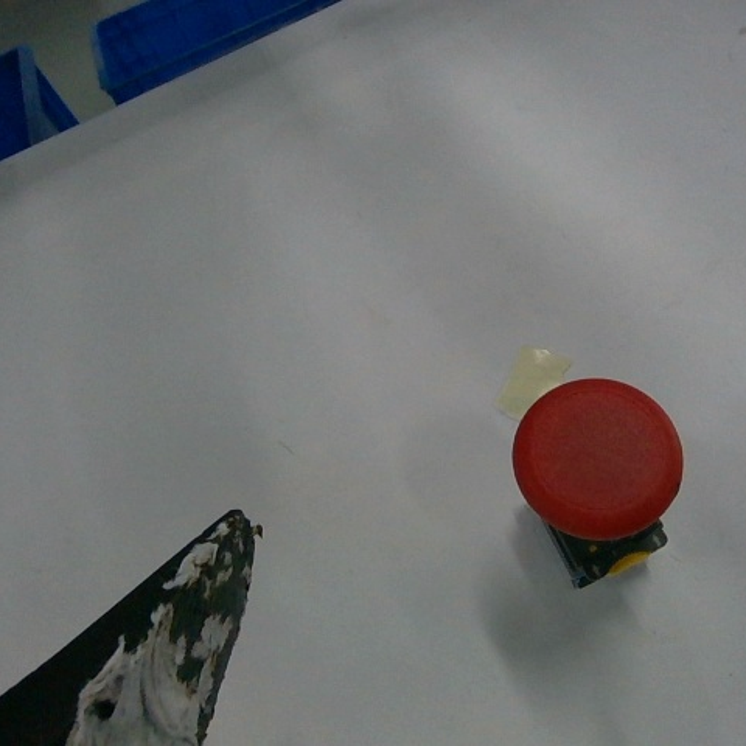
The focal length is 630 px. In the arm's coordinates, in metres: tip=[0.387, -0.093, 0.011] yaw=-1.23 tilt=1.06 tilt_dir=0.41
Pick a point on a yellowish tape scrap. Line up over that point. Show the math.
Yellowish tape scrap: at (532, 378)
Where the gripper would land: (542, 628)
Error right in the image: about 0.004 m
Error up in the image: about 0.088 m
Image right, in the arm's axes = (cos(yaw), sin(yaw)) = (cos(-1.23), sin(-1.23)) = (0.334, -0.942)
Image up, in the arm's axes = (-sin(yaw), cos(yaw)) = (0.942, 0.334)
Move = error right * image right + error up * image up = 0.004 * (0.334, -0.942) + 0.088 * (0.942, 0.334) = (0.084, 0.026) m
Goal = tip + move = (0.387, -0.093) + (0.084, 0.026) = (0.471, -0.067) m
Length of the move = sqrt(0.084^2 + 0.026^2) = 0.088 m
Lined up before the move (within 0.02 m)? 0.088 >= 0.02, so no
